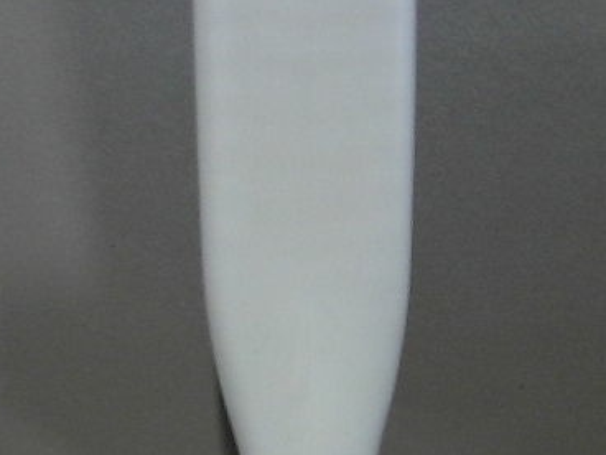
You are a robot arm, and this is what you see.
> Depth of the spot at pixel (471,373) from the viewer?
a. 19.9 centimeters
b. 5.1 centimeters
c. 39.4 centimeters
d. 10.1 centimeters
a
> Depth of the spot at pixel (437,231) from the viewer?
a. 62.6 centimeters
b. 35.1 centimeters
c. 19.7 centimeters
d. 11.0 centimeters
c
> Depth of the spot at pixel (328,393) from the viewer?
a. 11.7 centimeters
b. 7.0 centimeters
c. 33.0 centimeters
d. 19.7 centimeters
a
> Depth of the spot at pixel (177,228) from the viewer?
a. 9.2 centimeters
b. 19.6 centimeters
b
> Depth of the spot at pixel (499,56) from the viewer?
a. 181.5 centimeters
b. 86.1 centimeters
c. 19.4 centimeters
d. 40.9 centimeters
c
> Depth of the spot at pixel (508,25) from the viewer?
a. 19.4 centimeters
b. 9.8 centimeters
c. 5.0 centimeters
a
